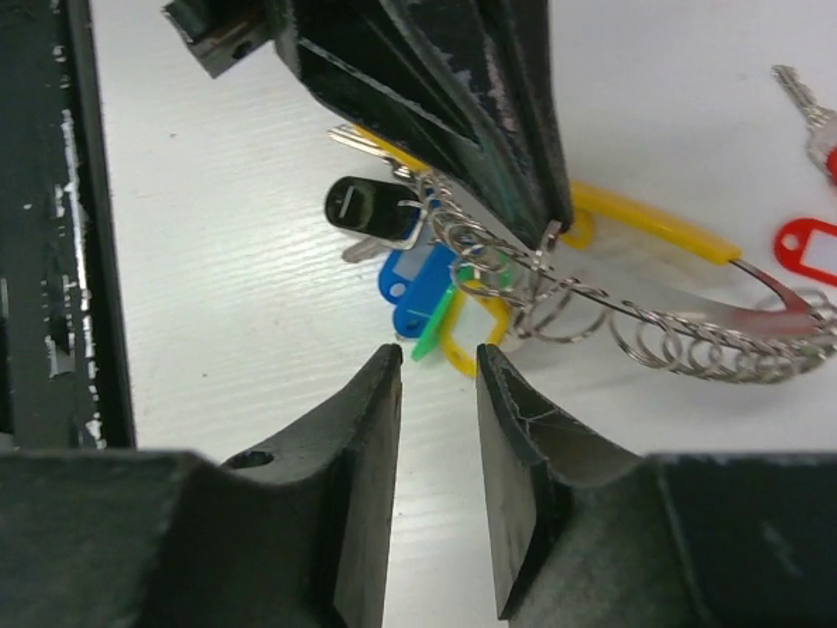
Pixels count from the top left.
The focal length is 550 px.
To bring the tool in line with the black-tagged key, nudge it left.
